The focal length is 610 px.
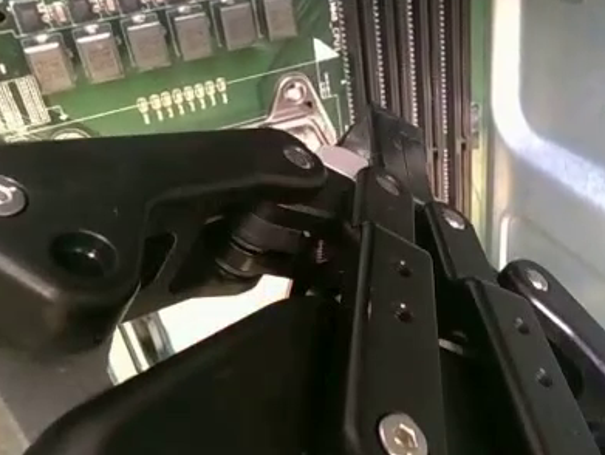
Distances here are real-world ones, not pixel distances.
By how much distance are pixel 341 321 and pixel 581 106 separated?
0.111 metres

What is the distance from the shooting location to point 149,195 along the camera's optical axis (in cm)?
8.3

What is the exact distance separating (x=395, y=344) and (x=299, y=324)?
1.5cm

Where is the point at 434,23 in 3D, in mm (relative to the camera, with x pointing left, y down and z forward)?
(-37, -57, 164)

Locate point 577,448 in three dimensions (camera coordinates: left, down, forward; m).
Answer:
(-0.033, 0.026, 0.072)

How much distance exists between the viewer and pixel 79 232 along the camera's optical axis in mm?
73

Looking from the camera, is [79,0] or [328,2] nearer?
[79,0]

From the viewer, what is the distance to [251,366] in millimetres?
76

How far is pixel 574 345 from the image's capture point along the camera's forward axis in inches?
3.97

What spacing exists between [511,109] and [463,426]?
0.128m

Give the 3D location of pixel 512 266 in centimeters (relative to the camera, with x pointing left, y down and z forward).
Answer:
(-4.0, 0.7, 11.3)

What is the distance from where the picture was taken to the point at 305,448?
0.226 ft

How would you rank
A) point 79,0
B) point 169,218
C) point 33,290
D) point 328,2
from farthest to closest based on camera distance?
point 328,2
point 79,0
point 169,218
point 33,290

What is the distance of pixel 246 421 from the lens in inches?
2.72

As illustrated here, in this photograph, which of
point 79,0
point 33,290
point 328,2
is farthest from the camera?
point 328,2

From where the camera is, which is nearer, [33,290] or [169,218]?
[33,290]

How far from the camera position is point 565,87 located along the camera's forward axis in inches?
6.27

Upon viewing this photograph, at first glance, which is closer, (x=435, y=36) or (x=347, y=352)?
(x=347, y=352)

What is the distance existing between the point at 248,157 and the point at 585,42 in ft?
0.328

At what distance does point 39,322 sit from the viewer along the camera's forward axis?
0.221 ft

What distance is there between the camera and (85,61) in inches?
5.19

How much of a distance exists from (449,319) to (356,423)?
4.1cm

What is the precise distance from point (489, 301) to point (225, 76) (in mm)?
89
